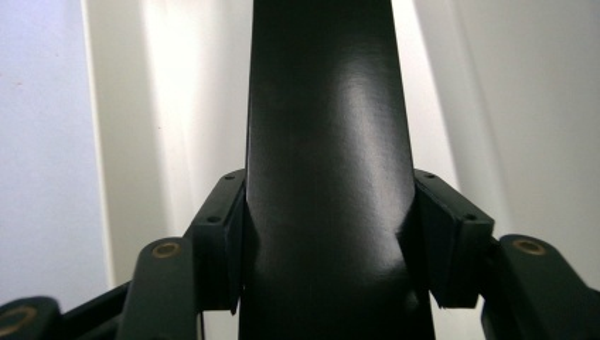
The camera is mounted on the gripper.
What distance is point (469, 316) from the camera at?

16.7 cm

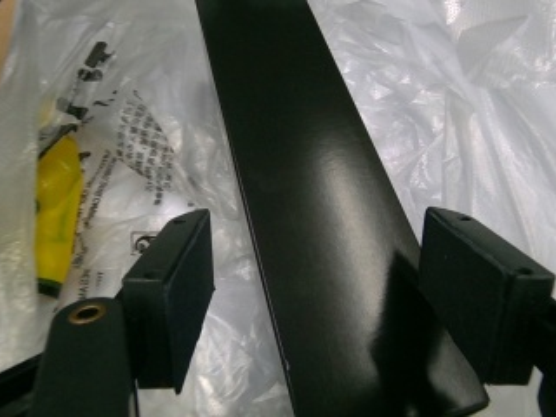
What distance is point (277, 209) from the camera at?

11.5 cm

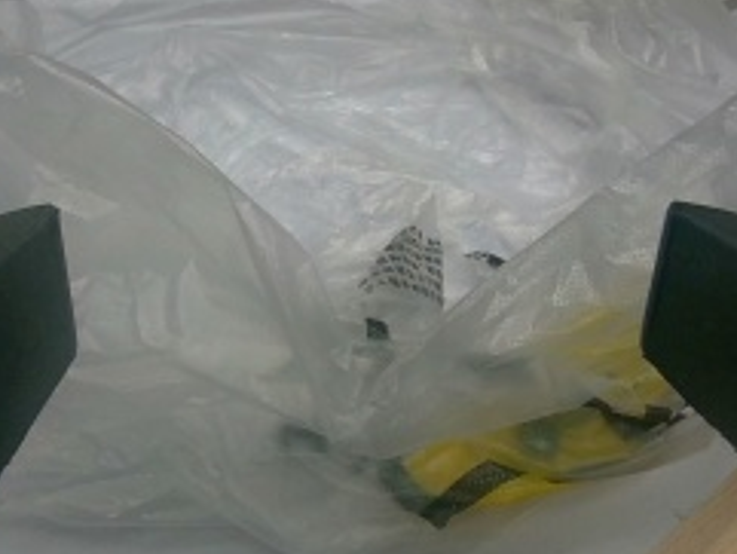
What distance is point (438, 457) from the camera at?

16.2 cm

